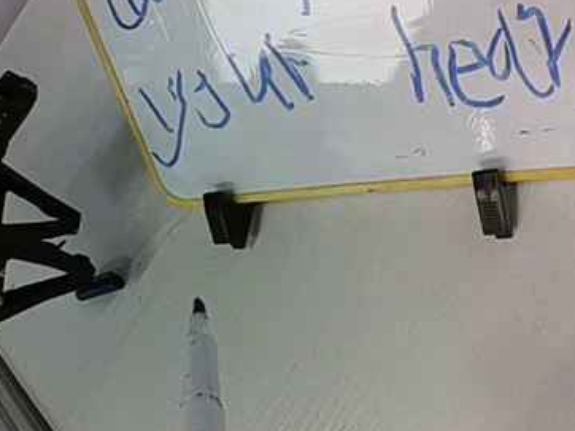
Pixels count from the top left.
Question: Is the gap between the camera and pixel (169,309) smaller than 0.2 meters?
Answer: no

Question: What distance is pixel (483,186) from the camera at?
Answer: 0.245 meters

